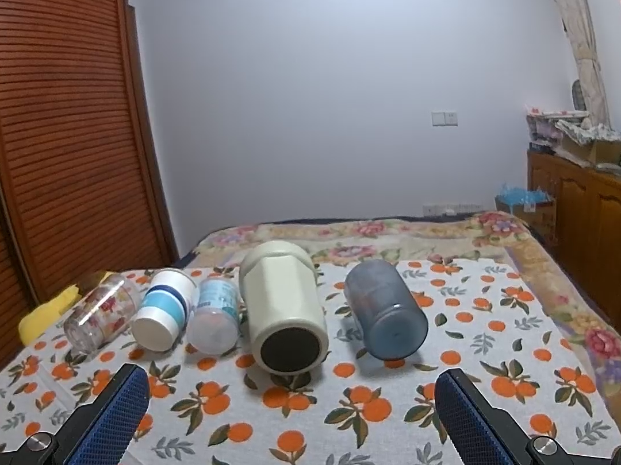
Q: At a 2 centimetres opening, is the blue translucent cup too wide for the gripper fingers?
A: yes
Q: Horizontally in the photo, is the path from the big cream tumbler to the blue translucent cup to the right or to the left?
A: right
